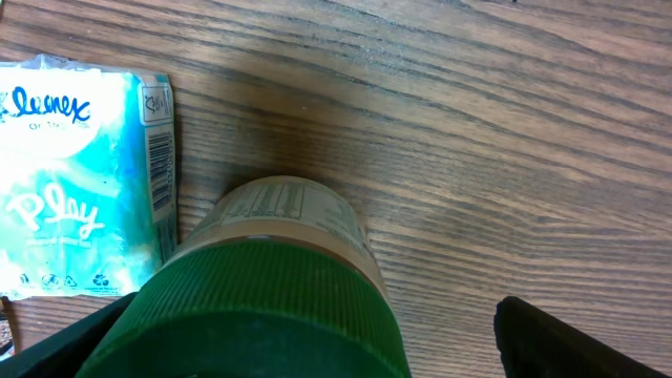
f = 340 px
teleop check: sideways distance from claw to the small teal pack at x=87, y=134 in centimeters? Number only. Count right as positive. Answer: -7.3
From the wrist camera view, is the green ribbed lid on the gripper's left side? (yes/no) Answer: Yes
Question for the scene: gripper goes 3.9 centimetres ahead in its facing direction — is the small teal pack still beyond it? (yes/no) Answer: No
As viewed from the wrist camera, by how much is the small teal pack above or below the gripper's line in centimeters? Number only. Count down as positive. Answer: -4.4
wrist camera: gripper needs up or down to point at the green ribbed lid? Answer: up
